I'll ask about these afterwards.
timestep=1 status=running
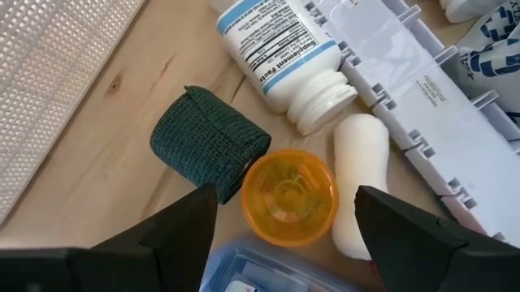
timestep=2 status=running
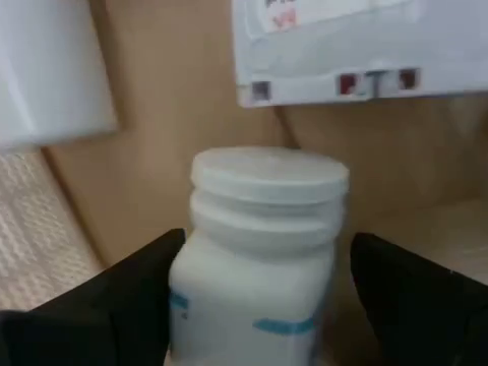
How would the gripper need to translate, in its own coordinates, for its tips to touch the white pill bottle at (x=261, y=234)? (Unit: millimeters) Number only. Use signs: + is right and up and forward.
(-5, +22, -34)
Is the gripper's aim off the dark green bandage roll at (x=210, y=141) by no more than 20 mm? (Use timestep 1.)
No
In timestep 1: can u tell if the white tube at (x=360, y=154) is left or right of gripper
right
